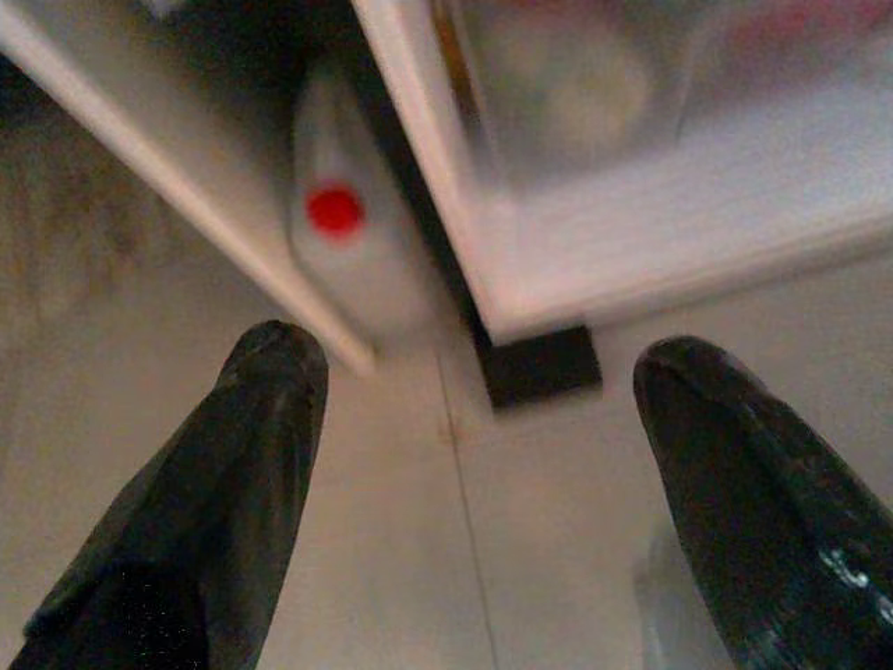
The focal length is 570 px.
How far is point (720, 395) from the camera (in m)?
0.075
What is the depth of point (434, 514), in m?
0.553
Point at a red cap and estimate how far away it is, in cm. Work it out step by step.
Location: (336, 215)
Edges: (323, 186), (348, 237)
Size in pixels = sqrt((348 - 323)**2 + (237 - 186)**2) = 57 px
Real size ~ 4.1 cm
Distance = focal length * real size / size in pixels = 570 * 4.1 / 57 = 41.0 cm
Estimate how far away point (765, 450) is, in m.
0.066
